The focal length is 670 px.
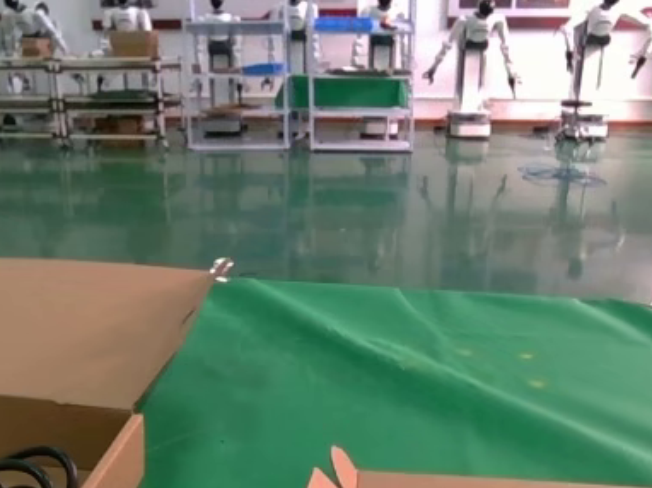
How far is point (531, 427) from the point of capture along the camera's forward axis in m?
0.53

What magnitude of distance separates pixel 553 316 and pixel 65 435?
1.673 ft

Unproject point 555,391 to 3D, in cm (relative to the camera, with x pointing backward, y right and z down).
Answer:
(-58.0, 19.9, 12.8)

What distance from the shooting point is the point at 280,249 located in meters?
3.28

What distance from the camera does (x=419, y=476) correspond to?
0.47 meters

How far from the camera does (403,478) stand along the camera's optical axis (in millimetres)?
468

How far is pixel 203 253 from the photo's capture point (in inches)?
127.96

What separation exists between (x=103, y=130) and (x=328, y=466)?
5.71 meters

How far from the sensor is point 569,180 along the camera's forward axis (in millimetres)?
4691

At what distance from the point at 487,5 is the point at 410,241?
2702mm

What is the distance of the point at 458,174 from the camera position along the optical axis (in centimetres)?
472.4

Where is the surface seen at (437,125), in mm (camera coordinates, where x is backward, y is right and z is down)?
(-5898, 959, -1017)

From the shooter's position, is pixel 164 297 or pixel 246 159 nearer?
pixel 164 297

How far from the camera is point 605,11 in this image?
5.19 metres

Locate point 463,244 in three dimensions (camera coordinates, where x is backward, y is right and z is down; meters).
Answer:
(-3.388, 0.684, 0.008)

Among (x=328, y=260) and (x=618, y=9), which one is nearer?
(x=328, y=260)

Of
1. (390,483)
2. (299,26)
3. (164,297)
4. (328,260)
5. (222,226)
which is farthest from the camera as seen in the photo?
(299,26)

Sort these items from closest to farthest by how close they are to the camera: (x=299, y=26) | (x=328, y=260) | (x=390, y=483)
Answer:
(x=390, y=483) → (x=328, y=260) → (x=299, y=26)

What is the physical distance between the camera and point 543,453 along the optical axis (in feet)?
1.65

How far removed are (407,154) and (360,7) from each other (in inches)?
53.49

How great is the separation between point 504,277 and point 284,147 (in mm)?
2752

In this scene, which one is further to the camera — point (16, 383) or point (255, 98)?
point (255, 98)

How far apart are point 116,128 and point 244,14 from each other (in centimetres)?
145.9
